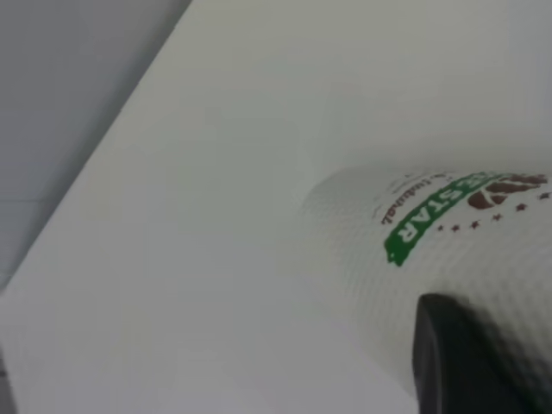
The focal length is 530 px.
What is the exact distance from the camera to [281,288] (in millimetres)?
271

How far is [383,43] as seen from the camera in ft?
0.76

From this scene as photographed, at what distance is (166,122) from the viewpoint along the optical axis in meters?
0.33

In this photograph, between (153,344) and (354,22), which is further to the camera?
(153,344)

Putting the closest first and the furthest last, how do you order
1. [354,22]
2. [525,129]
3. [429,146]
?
[525,129] < [429,146] < [354,22]

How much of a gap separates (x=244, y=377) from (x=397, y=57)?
18.2 centimetres

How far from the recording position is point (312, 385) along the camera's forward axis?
258mm

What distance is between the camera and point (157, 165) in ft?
1.11

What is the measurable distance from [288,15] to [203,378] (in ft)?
0.68

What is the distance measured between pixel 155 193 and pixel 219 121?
73 millimetres

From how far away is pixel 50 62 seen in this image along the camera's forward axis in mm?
344

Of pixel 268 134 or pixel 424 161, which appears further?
pixel 268 134

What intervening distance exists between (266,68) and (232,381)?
172 mm

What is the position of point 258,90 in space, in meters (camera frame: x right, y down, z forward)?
(-0.013, -0.065, 0.281)

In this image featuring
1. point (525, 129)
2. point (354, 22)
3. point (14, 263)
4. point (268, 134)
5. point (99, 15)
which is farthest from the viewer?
point (14, 263)

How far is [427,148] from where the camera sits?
219mm

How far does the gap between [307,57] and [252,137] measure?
0.05m

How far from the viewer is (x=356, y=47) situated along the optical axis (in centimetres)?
24.2

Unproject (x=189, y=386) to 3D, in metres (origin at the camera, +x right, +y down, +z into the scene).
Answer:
(-0.056, 0.104, 0.319)

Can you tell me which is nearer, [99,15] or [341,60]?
[341,60]

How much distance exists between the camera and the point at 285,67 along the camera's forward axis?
0.881 feet

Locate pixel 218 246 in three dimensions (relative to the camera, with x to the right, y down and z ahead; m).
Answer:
(-0.036, 0.019, 0.302)

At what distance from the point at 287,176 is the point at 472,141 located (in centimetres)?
9.4
